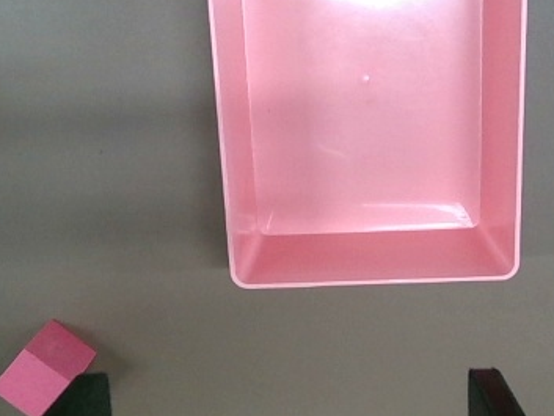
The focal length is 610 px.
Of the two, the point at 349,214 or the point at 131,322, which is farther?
the point at 131,322

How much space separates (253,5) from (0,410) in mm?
519

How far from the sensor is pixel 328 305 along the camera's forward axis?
632 millimetres

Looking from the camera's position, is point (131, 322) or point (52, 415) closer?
point (52, 415)

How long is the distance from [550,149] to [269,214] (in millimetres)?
280

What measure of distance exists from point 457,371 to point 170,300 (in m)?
0.31

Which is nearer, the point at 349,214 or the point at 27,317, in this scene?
the point at 349,214

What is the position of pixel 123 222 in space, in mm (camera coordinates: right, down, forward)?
(-153, 13, 626)

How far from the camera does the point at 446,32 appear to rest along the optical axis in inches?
21.10

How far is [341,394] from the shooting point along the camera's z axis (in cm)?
66.4

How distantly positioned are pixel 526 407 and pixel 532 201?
0.760 ft

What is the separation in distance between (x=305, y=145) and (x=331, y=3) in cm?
13.5

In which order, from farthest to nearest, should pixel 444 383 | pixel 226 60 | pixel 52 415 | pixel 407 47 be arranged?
pixel 444 383, pixel 407 47, pixel 226 60, pixel 52 415

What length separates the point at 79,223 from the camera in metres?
0.63

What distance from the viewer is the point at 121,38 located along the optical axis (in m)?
0.57

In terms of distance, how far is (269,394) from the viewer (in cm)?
67.2

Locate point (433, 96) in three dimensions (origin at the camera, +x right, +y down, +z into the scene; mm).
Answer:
(148, -105, 555)

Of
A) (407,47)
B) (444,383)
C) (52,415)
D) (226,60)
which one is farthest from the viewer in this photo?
(444,383)

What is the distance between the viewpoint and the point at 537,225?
1.914ft

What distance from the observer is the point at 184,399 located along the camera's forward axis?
0.68 meters

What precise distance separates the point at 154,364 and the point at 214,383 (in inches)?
2.62

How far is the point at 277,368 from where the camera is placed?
661mm

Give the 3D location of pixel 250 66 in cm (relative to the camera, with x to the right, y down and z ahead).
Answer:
(-2.5, -13.3, 56.6)
